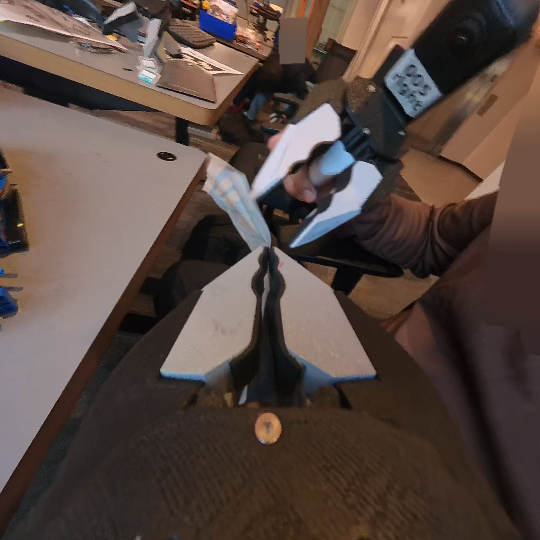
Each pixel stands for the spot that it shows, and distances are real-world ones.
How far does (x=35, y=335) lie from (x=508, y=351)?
1.217 ft

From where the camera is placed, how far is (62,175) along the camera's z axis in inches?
12.39

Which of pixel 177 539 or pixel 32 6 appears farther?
pixel 32 6

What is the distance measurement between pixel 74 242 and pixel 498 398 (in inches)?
16.15

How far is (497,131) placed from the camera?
4.535 metres

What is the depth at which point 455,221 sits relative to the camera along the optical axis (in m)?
0.319

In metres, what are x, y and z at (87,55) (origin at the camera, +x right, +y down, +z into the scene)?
(-0.352, -0.413, 0.436)

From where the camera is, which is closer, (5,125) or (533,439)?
(533,439)

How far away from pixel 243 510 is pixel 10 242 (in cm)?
30.6

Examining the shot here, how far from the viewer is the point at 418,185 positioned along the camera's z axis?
3274 millimetres

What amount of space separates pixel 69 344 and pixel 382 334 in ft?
0.760

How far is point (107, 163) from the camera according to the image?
1.190 ft

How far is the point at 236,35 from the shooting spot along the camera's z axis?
223.5cm

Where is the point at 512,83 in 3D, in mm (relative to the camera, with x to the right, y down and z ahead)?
(4574, -3520, 4267)

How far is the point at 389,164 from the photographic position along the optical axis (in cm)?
18.6

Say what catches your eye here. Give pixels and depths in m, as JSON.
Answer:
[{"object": "sticker sheet", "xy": [233, 201], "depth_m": 0.140}]

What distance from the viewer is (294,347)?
7.2 cm

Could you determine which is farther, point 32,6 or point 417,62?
point 32,6
